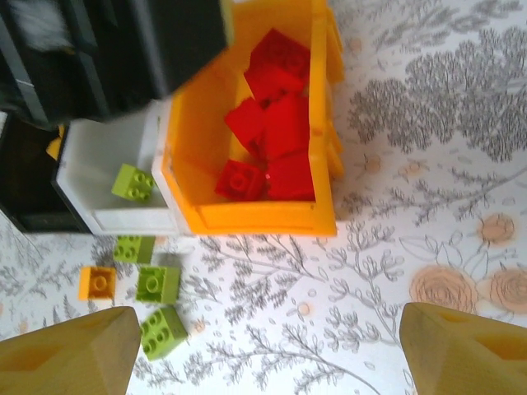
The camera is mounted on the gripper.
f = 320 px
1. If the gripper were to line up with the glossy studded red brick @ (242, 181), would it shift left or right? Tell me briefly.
Left, I think.
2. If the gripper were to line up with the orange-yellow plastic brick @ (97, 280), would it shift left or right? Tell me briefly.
Left, I think.
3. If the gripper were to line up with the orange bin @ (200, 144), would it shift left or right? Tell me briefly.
Left, I think.
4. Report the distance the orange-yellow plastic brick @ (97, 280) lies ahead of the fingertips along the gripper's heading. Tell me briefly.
About 0.184 m, forward only.
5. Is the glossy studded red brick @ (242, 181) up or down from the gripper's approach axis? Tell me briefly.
It's down in the gripper's frame.
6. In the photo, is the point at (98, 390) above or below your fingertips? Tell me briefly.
In the photo, the point at (98, 390) is below the fingertips.
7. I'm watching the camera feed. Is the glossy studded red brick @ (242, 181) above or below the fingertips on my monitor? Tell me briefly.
In the picture, the glossy studded red brick @ (242, 181) is above the fingertips.
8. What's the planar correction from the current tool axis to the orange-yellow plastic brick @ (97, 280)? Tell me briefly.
Go 0.167 m left and 0.136 m down.
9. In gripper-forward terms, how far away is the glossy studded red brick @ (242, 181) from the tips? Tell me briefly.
Around 0.183 m forward.
